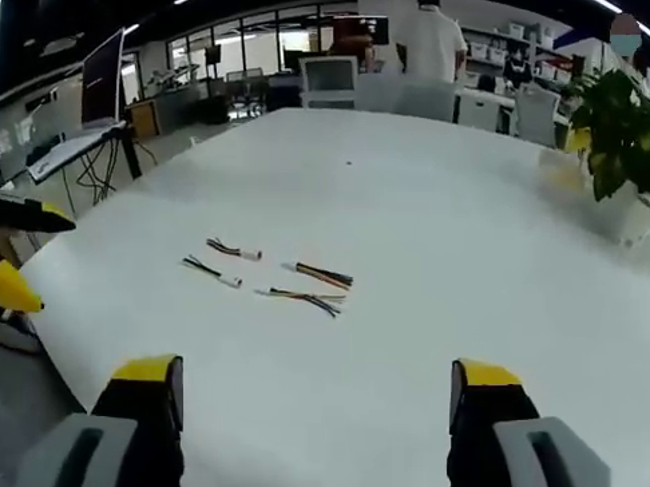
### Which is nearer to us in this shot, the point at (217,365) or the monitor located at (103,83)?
The point at (217,365)

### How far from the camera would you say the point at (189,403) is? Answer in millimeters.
188 mm

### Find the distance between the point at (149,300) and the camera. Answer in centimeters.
27.9 cm

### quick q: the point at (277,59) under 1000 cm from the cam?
Yes

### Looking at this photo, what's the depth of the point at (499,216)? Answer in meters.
0.408 m

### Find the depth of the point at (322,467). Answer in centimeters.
15.3 cm

